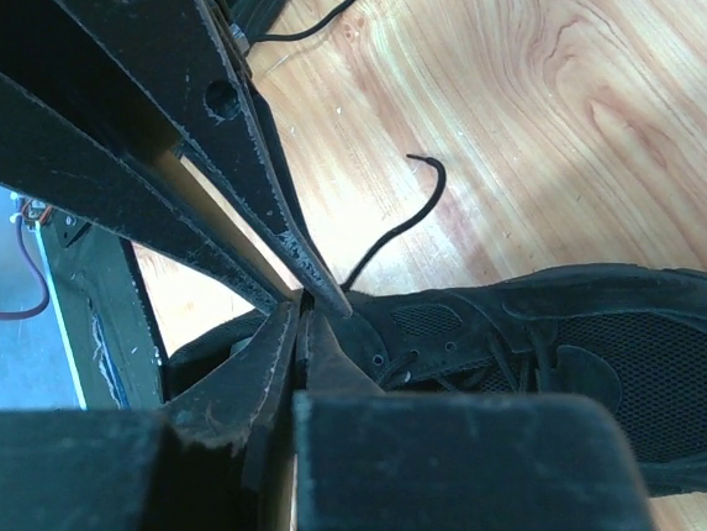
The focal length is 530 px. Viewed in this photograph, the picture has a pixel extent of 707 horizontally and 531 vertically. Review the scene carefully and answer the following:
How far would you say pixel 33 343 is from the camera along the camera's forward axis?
55.6 centimetres

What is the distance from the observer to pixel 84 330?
0.498 meters

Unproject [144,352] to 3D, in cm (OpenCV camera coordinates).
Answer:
(-18.1, 7.6, 45.1)

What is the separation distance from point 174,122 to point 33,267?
0.529 metres

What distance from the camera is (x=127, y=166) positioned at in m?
0.111

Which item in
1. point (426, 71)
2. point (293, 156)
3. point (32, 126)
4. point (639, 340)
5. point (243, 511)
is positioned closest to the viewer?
point (243, 511)

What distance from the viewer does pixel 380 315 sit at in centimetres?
23.5

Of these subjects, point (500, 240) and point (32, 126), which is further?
point (500, 240)

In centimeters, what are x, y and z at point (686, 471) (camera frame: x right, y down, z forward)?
(11.8, 7.3, 19.5)

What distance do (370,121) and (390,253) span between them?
86 mm

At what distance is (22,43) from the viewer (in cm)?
9.2

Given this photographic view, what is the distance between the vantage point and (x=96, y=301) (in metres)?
0.491

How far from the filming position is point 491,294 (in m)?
0.228

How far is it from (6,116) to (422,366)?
0.168 m

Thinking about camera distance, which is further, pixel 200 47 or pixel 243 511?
pixel 200 47

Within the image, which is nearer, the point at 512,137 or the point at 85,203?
the point at 85,203

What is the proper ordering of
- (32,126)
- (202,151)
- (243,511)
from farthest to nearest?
(202,151) > (32,126) > (243,511)

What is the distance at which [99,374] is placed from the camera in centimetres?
48.3

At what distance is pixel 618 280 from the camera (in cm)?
21.9

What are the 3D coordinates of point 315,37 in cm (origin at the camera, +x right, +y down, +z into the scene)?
(-2.7, -15.9, 36.5)

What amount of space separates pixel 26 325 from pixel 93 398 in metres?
0.153

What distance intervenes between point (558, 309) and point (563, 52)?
14.4cm
